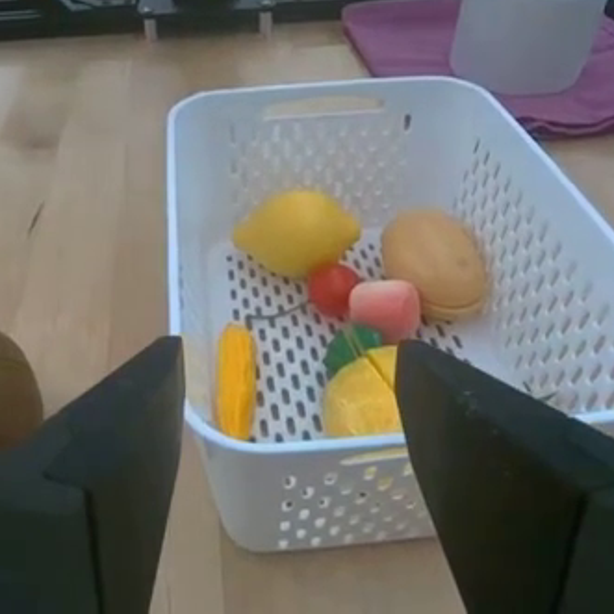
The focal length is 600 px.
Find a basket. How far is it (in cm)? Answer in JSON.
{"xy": [401, 143], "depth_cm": 30.8}
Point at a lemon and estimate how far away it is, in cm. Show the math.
Location: (297, 232)
Edges: (264, 265), (331, 199)
Span in the image = sqrt((331 - 264)^2 + (265 - 199)^2) = 94 px
Real span ≈ 4.7 cm
Distance from the camera = focal length * real span / span in the image = 600 * 4.7 / 94 = 30.0 cm
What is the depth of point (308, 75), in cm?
49.8
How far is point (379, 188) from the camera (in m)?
0.32
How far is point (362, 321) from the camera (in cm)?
26.9
